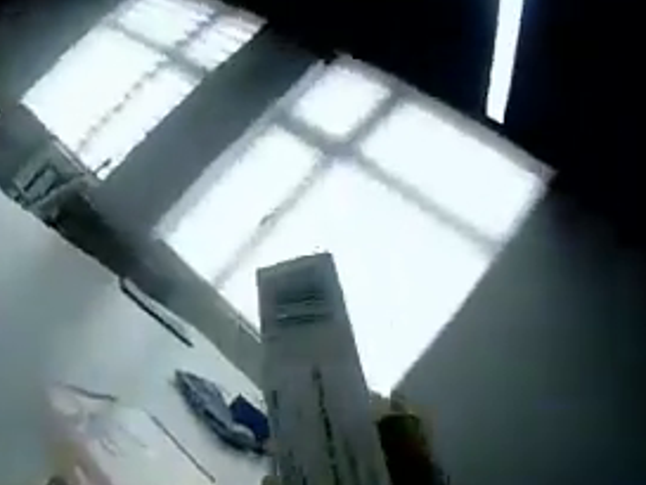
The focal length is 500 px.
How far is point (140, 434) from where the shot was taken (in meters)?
0.51

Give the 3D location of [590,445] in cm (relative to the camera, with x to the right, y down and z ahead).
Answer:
(120.9, 90.6, 188.9)

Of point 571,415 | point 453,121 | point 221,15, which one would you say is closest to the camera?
point 571,415

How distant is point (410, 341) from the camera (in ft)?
7.66

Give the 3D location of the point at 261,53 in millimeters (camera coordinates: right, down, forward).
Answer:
(-436, -1325, 3304)

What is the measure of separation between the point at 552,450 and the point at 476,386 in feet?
1.55

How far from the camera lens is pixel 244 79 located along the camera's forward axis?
3220mm

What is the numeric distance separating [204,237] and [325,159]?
2.704ft

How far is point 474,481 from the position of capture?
6.428 feet

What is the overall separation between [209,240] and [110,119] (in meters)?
1.35

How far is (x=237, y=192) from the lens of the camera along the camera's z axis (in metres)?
2.90

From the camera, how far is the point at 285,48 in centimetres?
327.7

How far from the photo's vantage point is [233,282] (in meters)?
2.65

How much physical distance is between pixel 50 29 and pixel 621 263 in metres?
4.92

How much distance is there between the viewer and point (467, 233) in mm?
2504

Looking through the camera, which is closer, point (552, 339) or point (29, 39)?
point (552, 339)

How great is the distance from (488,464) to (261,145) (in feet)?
7.19

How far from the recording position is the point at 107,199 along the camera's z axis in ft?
9.82

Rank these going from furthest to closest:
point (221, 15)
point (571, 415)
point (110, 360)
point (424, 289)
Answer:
point (221, 15)
point (424, 289)
point (571, 415)
point (110, 360)

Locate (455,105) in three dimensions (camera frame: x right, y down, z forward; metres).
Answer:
(0.789, -0.837, 2.866)

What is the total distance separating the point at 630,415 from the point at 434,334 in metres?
1.05

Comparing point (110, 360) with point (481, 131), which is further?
point (481, 131)

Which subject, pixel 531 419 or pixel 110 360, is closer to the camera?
pixel 110 360
